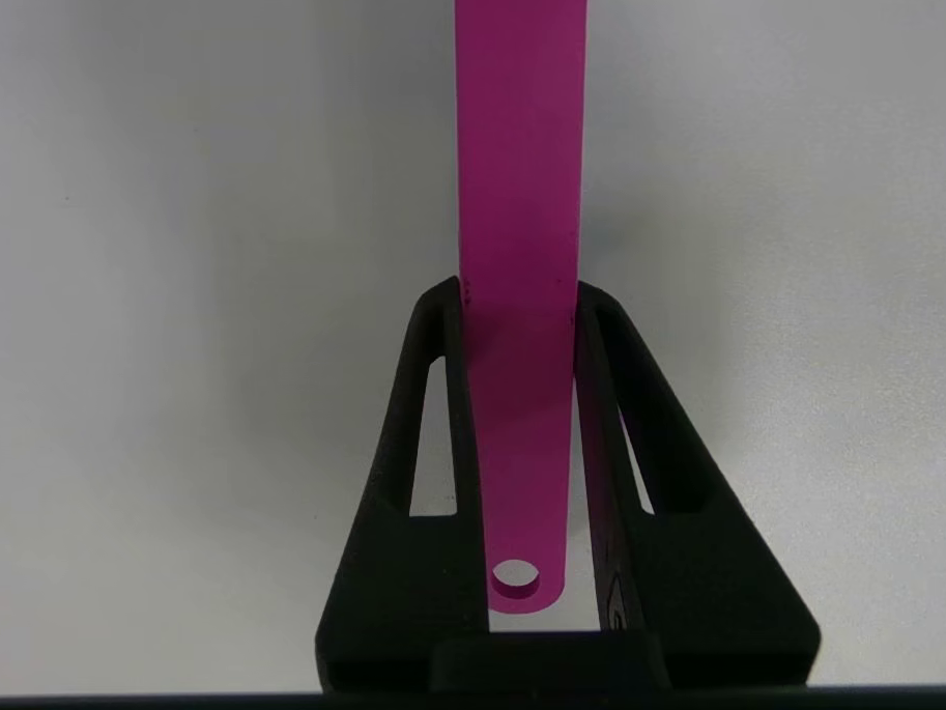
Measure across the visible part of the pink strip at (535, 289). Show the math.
Actual size ~ 1.9 cm
Edge pixels: (461, 289), (576, 289)
Apparent size = 576 - 461 = 115 px
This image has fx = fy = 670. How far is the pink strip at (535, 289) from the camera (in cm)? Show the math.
Distance = focal length * actual size / apparent size = 670 * 1.9 / 115 = 11.1 cm
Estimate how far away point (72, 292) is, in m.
0.148
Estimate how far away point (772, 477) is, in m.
0.142
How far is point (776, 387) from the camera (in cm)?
13.7
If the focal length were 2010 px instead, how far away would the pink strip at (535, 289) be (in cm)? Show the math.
Distance = focal length * actual size / apparent size = 2010 * 1.9 / 115 = 33.2 cm
